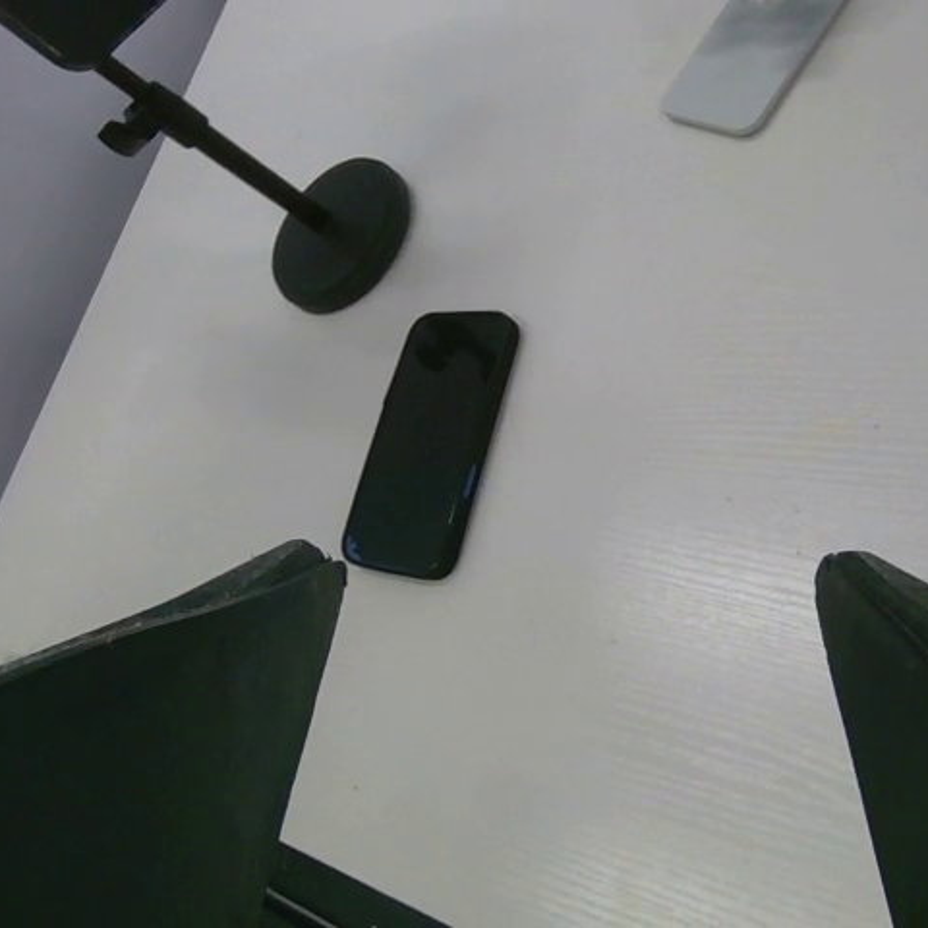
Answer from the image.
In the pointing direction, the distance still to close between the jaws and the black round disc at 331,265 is 36.0 centimeters.
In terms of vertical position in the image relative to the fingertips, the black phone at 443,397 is further up.
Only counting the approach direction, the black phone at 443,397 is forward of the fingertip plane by 23.9 centimeters.
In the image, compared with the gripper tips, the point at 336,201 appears higher.
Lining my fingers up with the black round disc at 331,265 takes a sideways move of 16.5 centimeters to the left.
